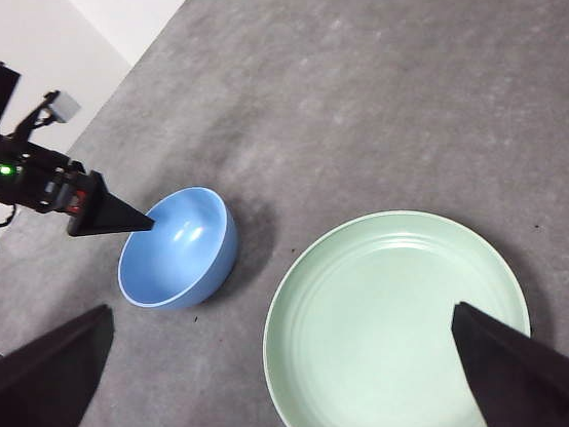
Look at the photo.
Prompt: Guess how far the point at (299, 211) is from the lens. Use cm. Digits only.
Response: 47.8

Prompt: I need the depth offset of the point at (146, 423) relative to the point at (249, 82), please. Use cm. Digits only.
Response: -22.4

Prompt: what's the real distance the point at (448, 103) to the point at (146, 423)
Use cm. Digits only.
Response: 42.0

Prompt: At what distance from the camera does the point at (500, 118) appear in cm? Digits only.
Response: 42.1

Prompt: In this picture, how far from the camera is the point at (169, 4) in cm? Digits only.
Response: 114.6

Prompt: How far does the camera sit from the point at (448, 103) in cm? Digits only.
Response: 46.0

